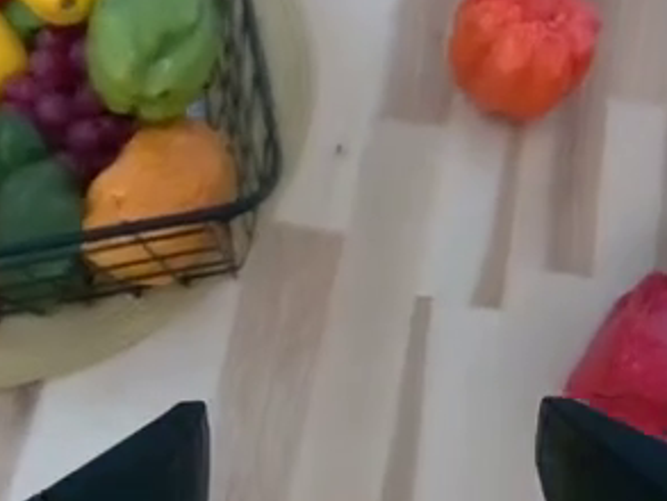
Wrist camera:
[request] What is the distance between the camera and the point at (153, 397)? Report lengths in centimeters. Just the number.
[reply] 36.5
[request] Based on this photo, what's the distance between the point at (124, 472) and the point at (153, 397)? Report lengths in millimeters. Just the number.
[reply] 299
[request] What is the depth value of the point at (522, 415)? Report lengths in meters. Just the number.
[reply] 0.362
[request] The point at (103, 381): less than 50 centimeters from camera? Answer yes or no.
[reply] Yes
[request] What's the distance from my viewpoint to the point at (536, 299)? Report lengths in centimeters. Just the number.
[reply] 38.4
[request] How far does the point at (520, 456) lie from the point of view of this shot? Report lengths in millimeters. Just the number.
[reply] 354
